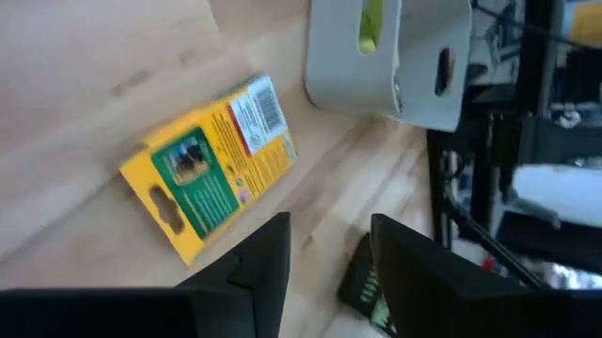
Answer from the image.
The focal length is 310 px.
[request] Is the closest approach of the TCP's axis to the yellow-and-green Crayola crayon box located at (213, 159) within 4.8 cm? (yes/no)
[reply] no
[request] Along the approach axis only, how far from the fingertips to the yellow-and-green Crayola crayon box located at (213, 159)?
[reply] Around 7.7 cm to go.
